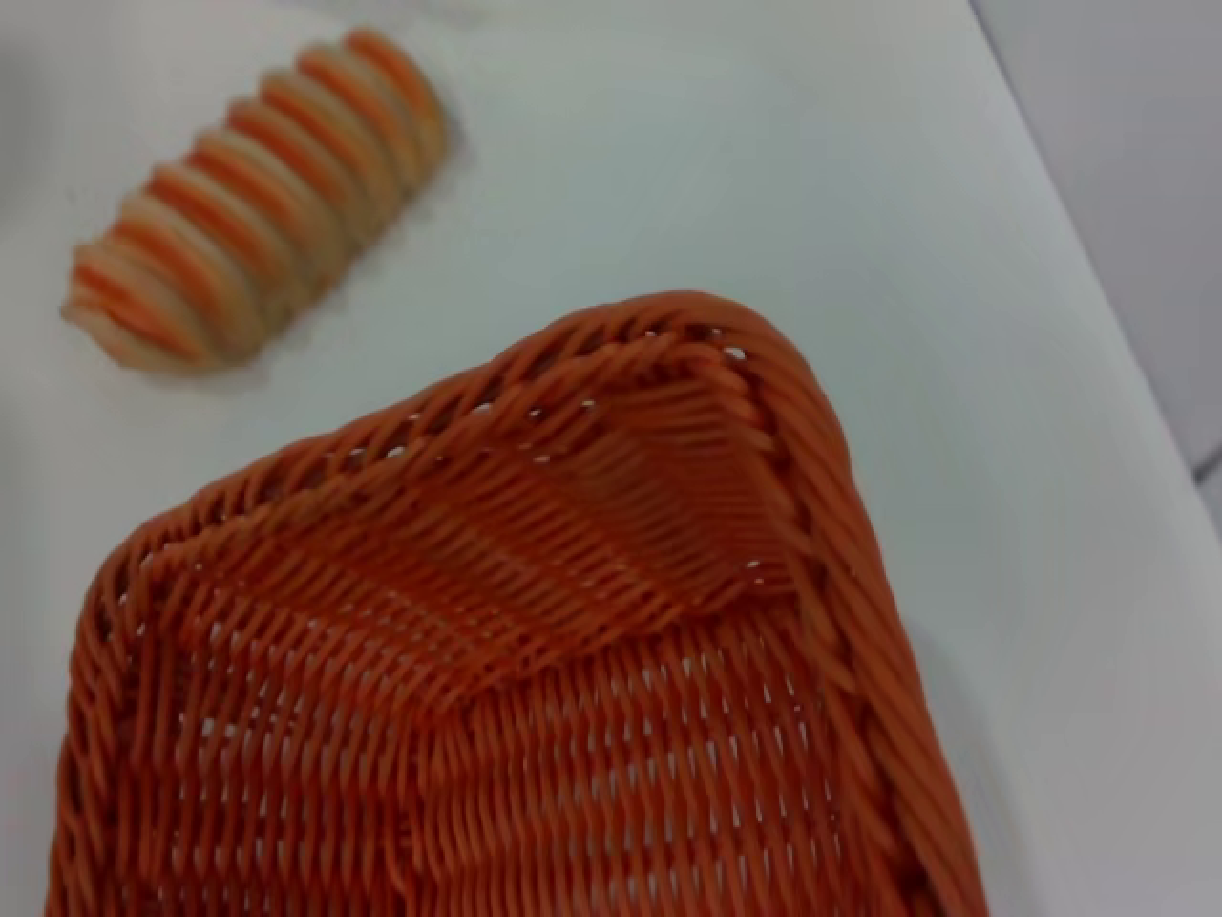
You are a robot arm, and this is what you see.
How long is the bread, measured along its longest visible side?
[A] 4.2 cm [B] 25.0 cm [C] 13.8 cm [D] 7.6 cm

C

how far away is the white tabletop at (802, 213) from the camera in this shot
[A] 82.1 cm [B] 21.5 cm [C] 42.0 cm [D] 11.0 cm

C

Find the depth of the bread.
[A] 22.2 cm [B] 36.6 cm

B

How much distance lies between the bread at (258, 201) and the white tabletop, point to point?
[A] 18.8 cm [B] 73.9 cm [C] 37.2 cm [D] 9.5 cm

A

